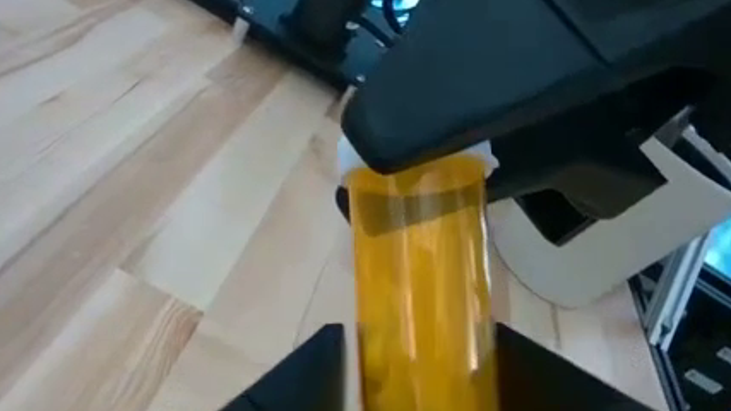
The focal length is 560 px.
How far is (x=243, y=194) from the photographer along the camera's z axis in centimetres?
32.8

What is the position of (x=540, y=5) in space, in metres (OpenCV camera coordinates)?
(0.026, -0.029, 0.084)

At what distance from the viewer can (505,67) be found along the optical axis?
0.270 feet

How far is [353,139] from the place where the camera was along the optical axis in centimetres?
8.5

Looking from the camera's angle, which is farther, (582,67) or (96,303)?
(96,303)

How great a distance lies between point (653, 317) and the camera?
0.462m

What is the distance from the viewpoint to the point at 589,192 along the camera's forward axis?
140 millimetres

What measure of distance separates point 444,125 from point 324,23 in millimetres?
420

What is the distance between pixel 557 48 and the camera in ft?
0.269

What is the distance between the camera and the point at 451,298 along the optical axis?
81 millimetres

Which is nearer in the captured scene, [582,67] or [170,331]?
[582,67]

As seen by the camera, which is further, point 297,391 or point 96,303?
point 96,303

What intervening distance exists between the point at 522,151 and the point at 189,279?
0.185 meters

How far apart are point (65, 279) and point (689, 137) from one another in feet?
1.376

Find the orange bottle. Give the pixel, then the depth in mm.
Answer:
[427,350], 79 mm

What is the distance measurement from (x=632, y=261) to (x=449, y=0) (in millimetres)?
342

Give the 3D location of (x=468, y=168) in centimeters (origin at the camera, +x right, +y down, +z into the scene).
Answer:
(1.7, -0.6, 9.1)

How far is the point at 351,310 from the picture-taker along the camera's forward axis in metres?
0.302
